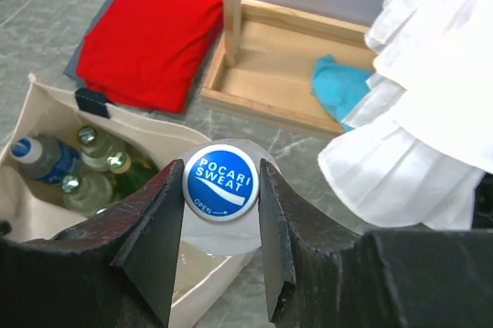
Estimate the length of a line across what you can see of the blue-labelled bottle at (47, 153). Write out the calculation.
Physical span ≈ 5.8 cm
Edge pixels: (35, 179), (55, 138)
Apparent span = √((55 − 35)² + (179 − 138)²) = 46 px
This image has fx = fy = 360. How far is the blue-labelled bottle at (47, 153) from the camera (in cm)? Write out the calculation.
Depth = focal length × physical span / apparent span = 360 × 5.8 / 46 = 45.4 cm
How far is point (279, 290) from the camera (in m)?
0.076
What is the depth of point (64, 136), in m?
0.500
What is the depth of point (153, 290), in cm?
9.3
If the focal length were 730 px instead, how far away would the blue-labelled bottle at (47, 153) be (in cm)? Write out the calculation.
Depth = focal length × physical span / apparent span = 730 × 5.8 / 46 = 92.0 cm
